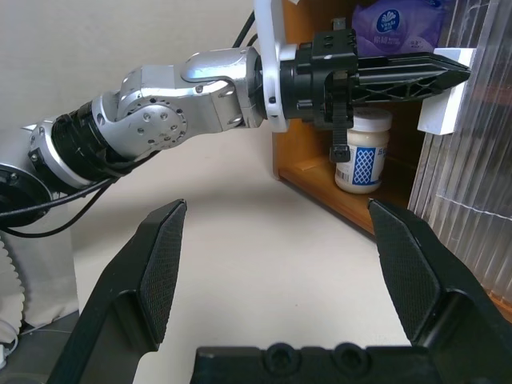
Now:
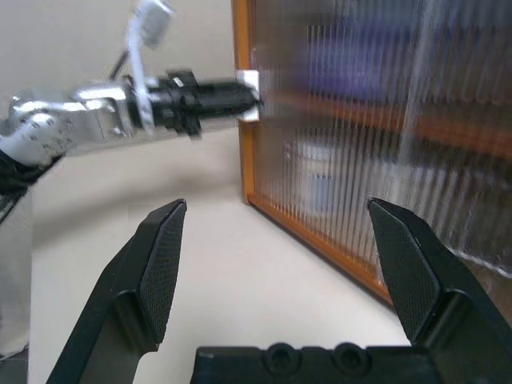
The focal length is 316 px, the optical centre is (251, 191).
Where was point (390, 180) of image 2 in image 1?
[442, 152]
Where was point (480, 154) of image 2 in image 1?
out of view
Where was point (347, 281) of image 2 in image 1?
hidden
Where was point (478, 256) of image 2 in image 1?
out of view
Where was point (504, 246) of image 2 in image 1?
out of view
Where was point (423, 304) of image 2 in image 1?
on the gripper
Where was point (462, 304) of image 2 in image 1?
on the gripper
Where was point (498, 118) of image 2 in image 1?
out of view
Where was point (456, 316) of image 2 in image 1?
on the gripper
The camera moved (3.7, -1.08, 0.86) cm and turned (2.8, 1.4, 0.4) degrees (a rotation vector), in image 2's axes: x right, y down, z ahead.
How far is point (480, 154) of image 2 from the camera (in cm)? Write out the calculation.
Same point in image 1: out of view, so can't triangulate
Depth ≈ 18.3 cm
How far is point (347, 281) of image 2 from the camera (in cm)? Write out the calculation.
Same point in image 1: hidden, so can't triangulate
Depth ≈ 31.7 cm
